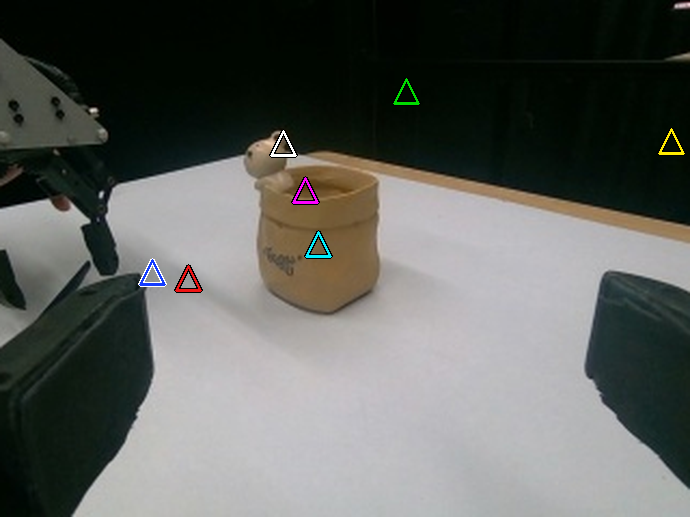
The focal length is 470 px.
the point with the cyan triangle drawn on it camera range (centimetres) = 27.9
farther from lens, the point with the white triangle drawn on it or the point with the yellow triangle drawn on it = point with the yellow triangle drawn on it
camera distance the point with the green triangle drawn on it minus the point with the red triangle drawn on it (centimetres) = 124.0
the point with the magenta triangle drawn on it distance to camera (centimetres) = 33.0
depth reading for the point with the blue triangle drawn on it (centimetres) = 36.5
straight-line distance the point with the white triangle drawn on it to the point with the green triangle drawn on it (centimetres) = 141.4
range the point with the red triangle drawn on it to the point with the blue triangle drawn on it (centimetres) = 3.6
